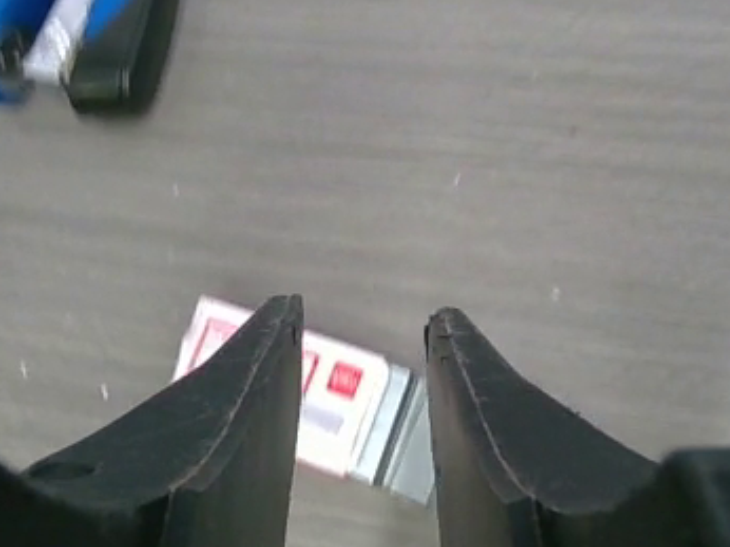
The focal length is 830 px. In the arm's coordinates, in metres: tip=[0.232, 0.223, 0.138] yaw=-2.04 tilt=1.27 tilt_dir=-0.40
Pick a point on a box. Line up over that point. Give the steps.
Box: at (366, 412)
Where the gripper would land: (455, 424)
Offset right in the image ≈ -0.026 m
Offset up in the image ≈ 0.003 m
Image right, in the arm's axes = (cos(yaw), sin(yaw)) = (cos(-2.04), sin(-2.04)) = (-0.452, -0.892)
Image up, in the arm's axes = (-sin(yaw), cos(yaw)) = (0.892, -0.452)
Move = offset right × image right + offset up × image up = -0.026 × (-0.452, -0.892) + 0.003 × (0.892, -0.452) = (0.014, 0.022) m
Target = tip + move = (0.232, 0.223) + (0.014, 0.022) = (0.246, 0.245) m
Length of the move = √(0.014² + 0.022²) = 0.026 m
Lined up to begin with (within 0.02 m)? 0.026 ≥ 0.02, so no
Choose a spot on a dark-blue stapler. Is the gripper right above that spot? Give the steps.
Dark-blue stapler: at (81, 11)
Where the gripper would land: (455, 424)
Offset right in the image ≈ -0.138 m
Offset up in the image ≈ 0.158 m
Image right, in the arm's axes = (cos(yaw), sin(yaw)) = (cos(-2.04), sin(-2.04)) = (-0.452, -0.892)
Image up, in the arm's axes = (-sin(yaw), cos(yaw)) = (0.892, -0.452)
Move = offset right × image right + offset up × image up = -0.138 × (-0.452, -0.892) + 0.158 × (0.892, -0.452) = (0.203, 0.052) m
Target = tip + move = (0.232, 0.223) + (0.203, 0.052) = (0.435, 0.275) m
Length of the move = √(0.203² + 0.052²) = 0.210 m
Lined up (within 0.02 m)? 0.210 ≥ 0.02, so no
